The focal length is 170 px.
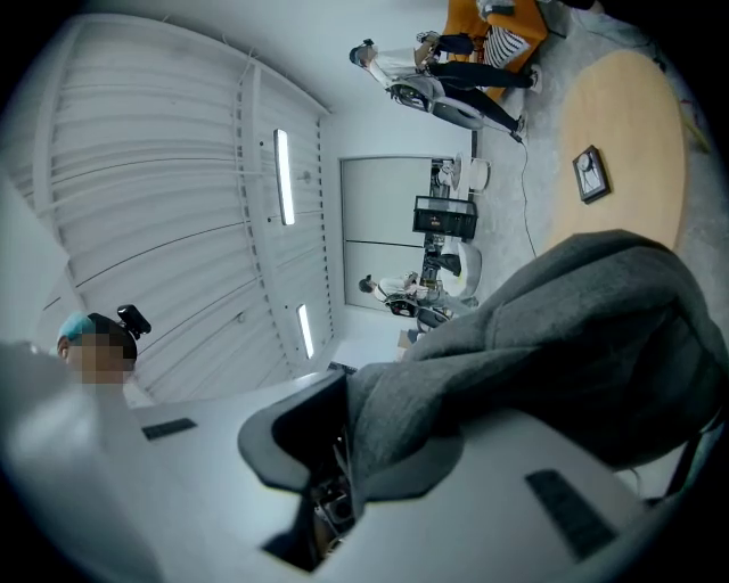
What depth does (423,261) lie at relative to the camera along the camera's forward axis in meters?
3.597

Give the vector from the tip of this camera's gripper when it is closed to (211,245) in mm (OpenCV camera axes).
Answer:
(-1470, -526, 1316)

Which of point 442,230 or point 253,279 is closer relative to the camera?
point 253,279

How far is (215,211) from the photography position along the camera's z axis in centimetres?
137.6

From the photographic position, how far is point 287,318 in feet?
8.898

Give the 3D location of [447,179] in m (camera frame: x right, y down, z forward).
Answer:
(1.620, -1.990, 2.512)

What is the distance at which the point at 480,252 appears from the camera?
218.5 cm

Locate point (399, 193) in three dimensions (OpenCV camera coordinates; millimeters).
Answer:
(866, -1959, 3079)

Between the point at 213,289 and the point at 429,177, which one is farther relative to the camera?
the point at 429,177

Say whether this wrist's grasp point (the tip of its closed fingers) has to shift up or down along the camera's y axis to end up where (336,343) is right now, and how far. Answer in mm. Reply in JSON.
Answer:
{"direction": "down", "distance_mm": 1571}

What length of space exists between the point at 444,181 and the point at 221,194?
3402 millimetres

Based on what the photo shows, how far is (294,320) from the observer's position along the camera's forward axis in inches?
116.49

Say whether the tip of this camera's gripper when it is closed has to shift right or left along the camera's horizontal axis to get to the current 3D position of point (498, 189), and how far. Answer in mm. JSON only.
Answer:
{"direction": "right", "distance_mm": 1748}

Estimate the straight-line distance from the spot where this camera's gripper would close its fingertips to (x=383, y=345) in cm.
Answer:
515.3

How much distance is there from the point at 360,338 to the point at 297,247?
3341 mm

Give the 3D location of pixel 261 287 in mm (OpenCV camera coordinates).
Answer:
(-1306, -55, 2208)

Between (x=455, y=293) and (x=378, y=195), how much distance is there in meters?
2.394

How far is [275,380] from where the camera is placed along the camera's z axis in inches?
104.67

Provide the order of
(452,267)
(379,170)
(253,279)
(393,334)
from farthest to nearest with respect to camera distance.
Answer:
(393,334)
(379,170)
(452,267)
(253,279)

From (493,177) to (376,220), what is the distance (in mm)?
2295

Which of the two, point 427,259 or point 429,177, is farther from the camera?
point 427,259

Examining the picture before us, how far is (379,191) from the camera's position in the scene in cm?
318.0

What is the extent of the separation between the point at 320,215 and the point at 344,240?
0.815 metres

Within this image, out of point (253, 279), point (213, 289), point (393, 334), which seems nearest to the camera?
point (213, 289)

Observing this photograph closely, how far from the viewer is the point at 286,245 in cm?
256.5

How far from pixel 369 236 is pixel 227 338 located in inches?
127.10

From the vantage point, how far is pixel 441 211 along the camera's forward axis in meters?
2.483
